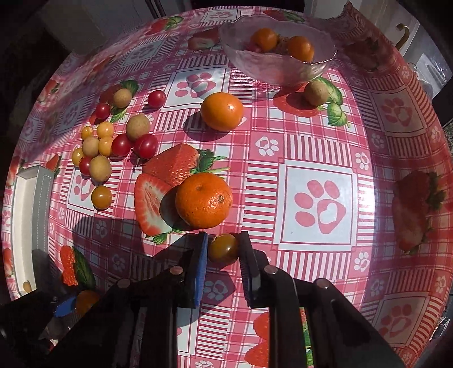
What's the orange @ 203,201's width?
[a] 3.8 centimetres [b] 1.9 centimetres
a
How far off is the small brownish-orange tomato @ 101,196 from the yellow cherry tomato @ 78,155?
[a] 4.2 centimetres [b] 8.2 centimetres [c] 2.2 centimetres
b
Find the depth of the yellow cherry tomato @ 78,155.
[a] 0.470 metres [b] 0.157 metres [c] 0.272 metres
b
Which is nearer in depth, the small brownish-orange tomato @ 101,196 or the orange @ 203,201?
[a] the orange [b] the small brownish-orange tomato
a
